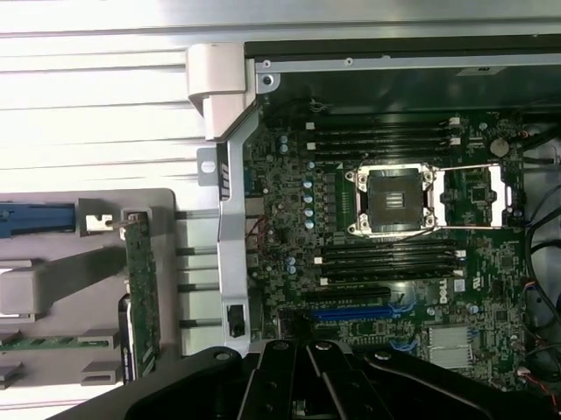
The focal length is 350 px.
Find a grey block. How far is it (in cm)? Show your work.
Position in the image: (98, 372)
Edge pixels: (100, 362), (101, 384)
Size in pixels = √((101 − 100)² + (384 − 362)²) = 22 px
Real size ≈ 2.2 cm
Distance from the camera = focal length × real size ÷ size in pixels = 350 × 2.2 ÷ 22 = 35.0 cm
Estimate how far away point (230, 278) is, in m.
0.209
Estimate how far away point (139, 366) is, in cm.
30.0
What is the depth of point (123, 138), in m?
0.371
